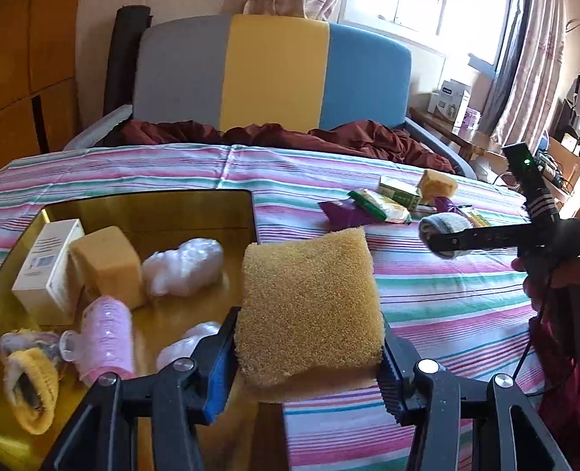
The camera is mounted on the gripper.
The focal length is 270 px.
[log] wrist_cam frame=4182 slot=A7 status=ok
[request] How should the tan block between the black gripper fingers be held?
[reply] Gently, by its opposite sides
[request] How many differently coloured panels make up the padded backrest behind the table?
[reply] There are three coloured panels.
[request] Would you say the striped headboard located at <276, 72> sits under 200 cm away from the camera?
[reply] yes
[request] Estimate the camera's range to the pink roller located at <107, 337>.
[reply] 14.5 cm
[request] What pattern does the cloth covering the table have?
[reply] Multicoloured stripes
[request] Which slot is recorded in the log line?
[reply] The recorded slot is A7.
